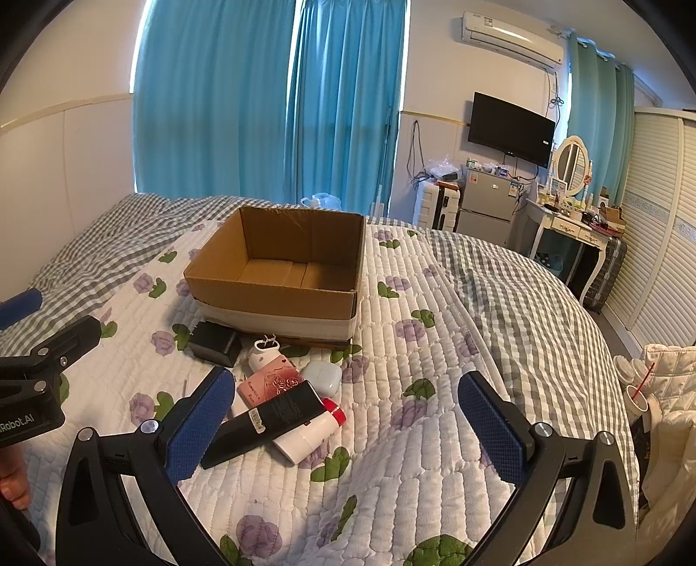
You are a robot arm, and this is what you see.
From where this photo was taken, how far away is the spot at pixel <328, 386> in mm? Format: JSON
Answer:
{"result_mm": 300}
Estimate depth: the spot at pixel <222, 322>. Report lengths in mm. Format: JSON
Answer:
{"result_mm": 332}
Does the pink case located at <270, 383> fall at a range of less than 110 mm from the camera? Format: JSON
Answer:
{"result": false}
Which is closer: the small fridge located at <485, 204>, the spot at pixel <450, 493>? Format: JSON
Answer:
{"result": "spot at pixel <450, 493>"}
